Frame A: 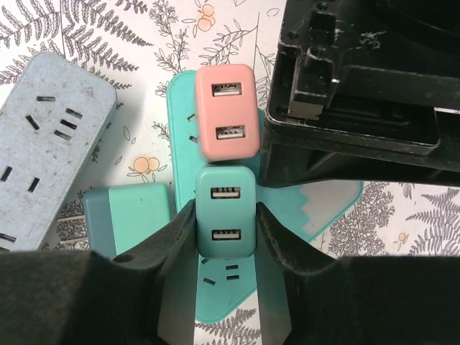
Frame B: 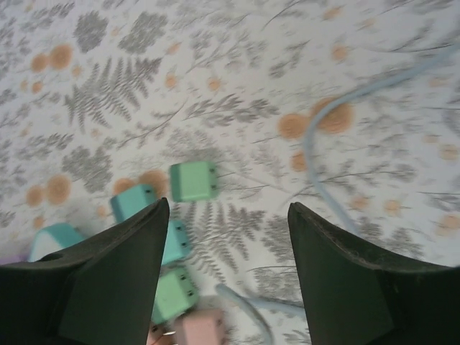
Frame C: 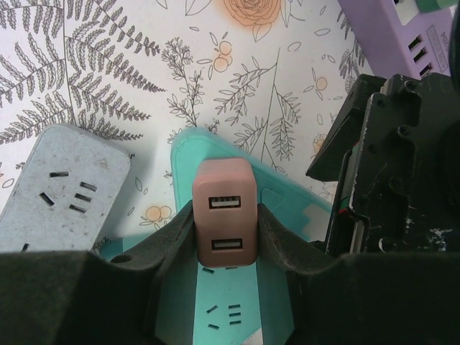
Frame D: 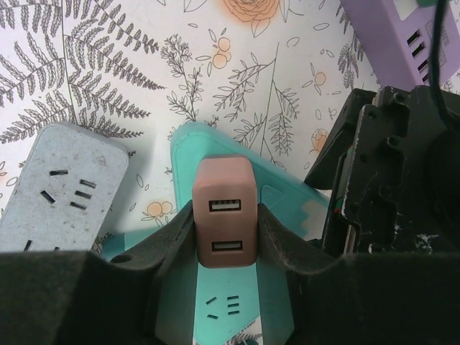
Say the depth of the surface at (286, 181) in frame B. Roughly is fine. Close to 12 inches.
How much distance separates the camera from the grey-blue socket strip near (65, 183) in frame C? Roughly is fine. About 5 inches from the camera.
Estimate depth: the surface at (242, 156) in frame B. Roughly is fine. The depth is 12 inches.
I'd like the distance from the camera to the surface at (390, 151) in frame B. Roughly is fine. It's 11 inches away.
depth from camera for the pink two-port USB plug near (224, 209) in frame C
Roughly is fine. That's 4 inches.
